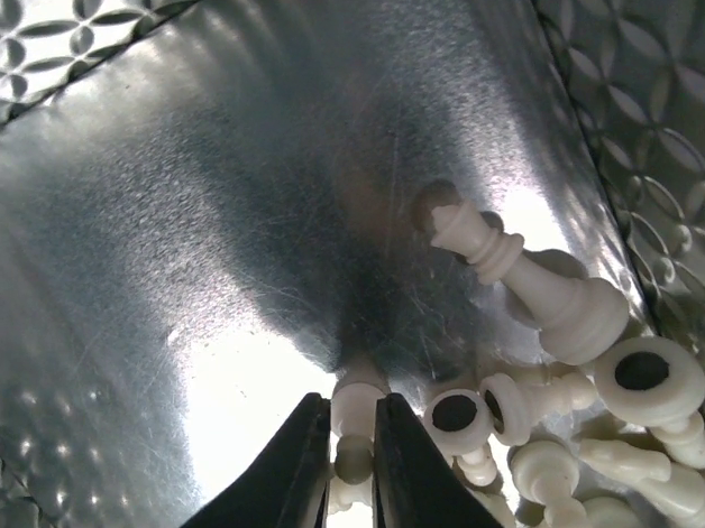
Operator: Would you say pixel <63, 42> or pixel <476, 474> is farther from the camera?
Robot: Pixel <476, 474>
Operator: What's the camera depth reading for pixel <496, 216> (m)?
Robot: Roughly 0.098 m
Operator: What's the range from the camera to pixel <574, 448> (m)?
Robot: Roughly 0.109 m
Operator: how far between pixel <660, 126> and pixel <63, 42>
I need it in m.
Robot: Roughly 0.104 m
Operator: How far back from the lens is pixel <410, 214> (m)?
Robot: Roughly 0.099 m
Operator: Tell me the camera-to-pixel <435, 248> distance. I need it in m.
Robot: Roughly 0.100 m
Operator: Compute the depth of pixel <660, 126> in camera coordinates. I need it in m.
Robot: Roughly 0.067 m
